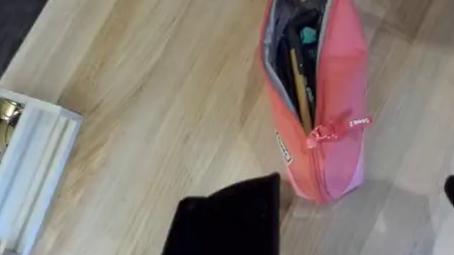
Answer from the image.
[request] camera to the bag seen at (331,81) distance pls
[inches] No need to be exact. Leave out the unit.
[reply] 14
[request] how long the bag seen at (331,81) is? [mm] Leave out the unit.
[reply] 219
